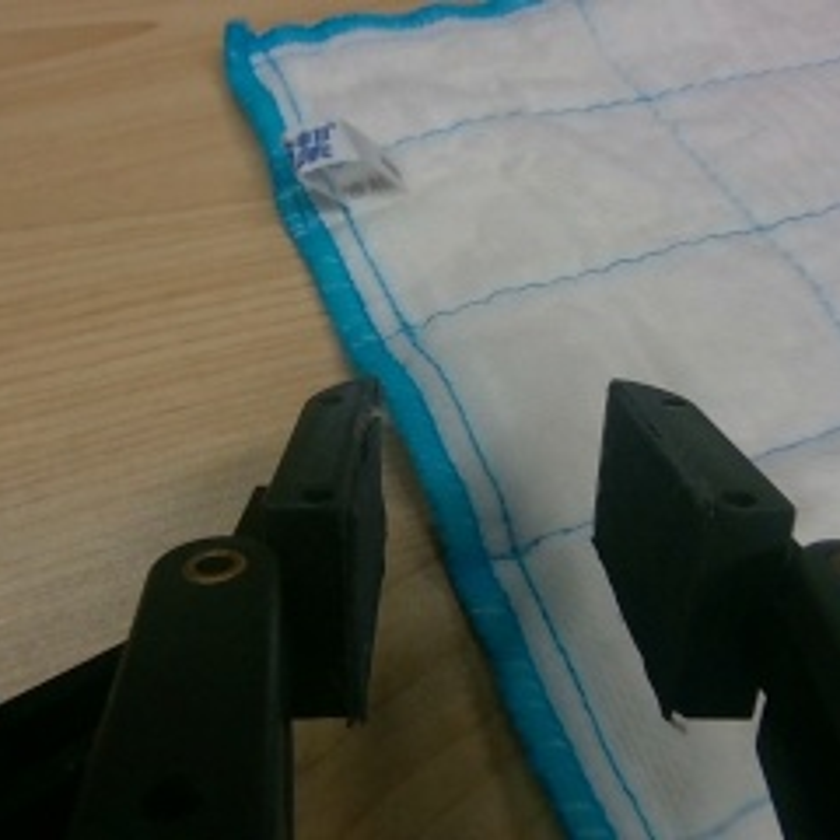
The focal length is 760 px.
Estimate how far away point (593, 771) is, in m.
0.108
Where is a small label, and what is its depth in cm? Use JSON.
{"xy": [344, 166], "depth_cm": 16.5}
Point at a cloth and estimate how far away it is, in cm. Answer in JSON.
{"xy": [792, 208], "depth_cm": 17.1}
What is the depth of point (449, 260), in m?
0.154
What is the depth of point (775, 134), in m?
0.183
